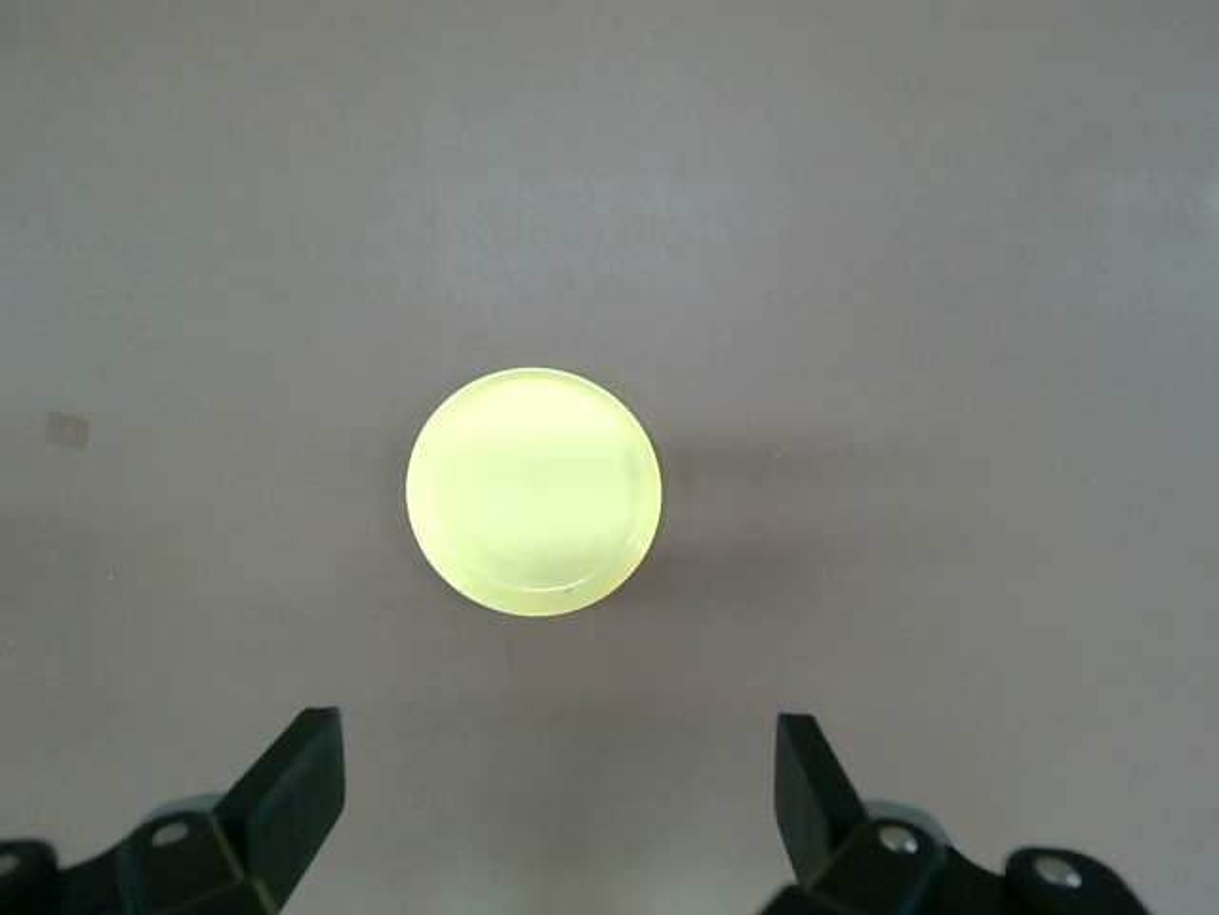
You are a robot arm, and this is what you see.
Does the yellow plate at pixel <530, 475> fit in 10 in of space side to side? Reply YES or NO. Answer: YES
